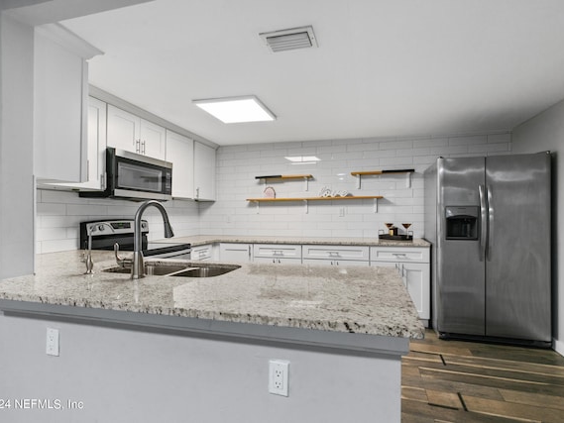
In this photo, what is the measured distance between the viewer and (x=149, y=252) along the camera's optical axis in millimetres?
3035

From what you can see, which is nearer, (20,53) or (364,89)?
(20,53)

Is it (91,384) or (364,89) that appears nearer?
(91,384)

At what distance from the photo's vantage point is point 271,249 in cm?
397

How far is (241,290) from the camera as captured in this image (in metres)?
1.31

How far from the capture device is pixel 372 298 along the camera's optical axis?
1191 mm

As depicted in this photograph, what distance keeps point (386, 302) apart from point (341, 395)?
320mm

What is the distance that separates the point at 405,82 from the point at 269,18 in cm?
126

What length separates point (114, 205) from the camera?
133 inches

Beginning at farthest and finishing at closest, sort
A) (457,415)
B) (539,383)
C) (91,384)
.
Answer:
(539,383)
(457,415)
(91,384)

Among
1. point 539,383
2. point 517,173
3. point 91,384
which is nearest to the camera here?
point 91,384

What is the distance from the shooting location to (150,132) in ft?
11.2

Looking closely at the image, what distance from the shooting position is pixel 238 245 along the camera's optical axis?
4.09 meters

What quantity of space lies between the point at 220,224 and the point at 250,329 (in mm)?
3819

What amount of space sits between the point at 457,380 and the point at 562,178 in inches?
76.2

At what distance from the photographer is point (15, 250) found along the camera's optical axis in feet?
5.16

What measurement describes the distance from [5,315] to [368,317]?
1555 millimetres

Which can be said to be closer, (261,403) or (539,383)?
(261,403)

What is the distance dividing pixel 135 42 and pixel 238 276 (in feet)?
4.80

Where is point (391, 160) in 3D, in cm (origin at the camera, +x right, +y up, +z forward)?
(135, 63, 423)

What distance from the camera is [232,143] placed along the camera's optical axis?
468 centimetres

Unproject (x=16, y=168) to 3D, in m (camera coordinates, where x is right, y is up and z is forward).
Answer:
(-1.19, 0.19, 1.58)

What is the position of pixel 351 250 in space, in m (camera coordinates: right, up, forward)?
(0.75, -0.42, 3.71)
